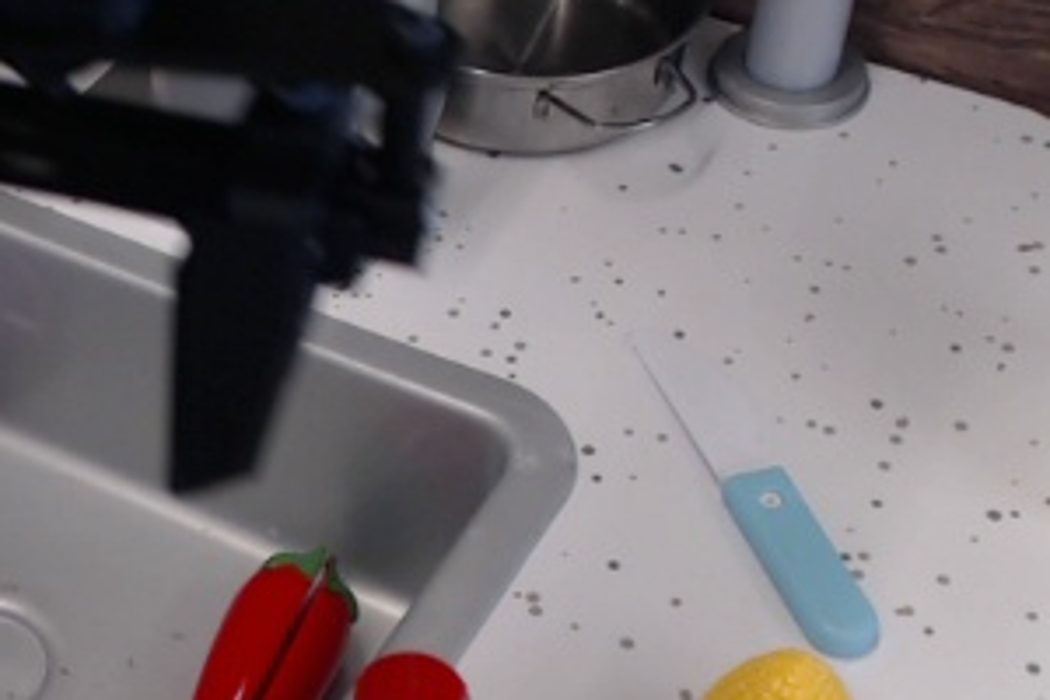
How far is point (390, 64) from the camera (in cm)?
24.1
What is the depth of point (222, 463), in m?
0.280
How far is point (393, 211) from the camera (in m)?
0.254
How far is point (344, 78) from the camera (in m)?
0.241
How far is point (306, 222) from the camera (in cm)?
25.3
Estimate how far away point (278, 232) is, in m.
0.249
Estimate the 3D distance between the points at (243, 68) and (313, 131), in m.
0.013
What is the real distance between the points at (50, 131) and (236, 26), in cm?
2.9
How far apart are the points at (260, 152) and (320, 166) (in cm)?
0.7
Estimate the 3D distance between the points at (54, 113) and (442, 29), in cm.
5.0
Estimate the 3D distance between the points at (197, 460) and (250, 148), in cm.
4.7
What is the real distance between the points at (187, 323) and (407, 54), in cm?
4.4
